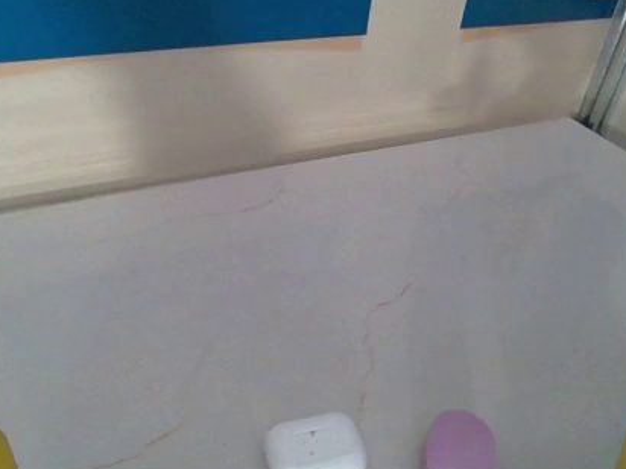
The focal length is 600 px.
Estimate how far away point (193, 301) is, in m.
0.474
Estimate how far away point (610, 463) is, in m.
0.385
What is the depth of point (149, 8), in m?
0.532
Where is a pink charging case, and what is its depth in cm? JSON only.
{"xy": [461, 460], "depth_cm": 35.1}
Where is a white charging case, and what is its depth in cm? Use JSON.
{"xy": [315, 453], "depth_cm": 35.1}
